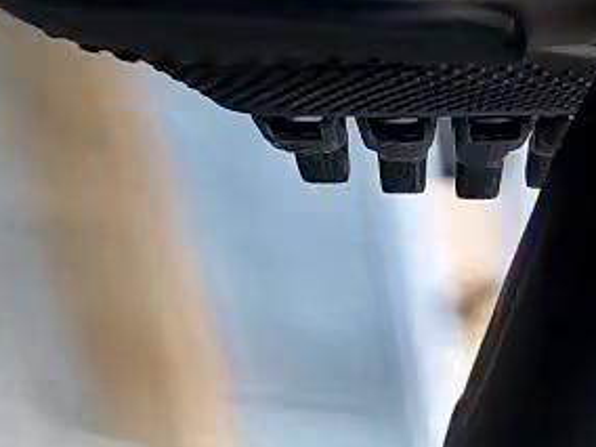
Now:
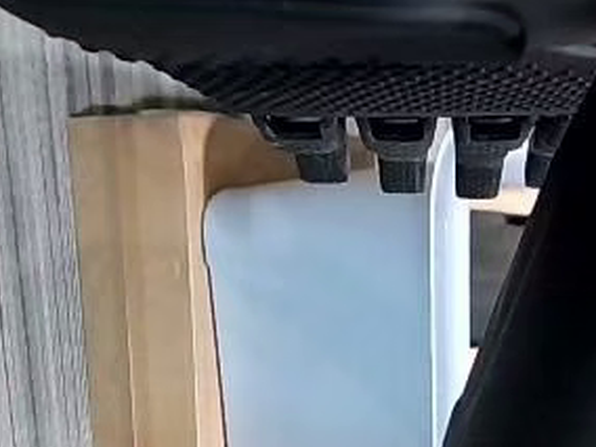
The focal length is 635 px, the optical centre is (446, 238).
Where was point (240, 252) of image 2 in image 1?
hidden
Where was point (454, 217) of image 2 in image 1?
out of view
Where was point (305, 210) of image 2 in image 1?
out of view
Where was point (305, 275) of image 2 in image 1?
hidden
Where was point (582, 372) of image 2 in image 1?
on the gripper
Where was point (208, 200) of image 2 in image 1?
hidden
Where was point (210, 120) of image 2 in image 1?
out of view
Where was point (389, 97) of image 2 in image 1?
on the gripper
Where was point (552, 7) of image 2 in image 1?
on the gripper
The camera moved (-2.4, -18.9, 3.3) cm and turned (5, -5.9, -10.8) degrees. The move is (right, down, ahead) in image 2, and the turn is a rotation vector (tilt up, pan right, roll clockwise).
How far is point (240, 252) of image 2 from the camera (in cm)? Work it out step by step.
In image 1: hidden, so can't triangulate
Estimated depth ~ 58.0 cm
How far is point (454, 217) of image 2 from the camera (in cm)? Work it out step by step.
In image 1: out of view, so can't triangulate
Estimated depth ~ 44.4 cm
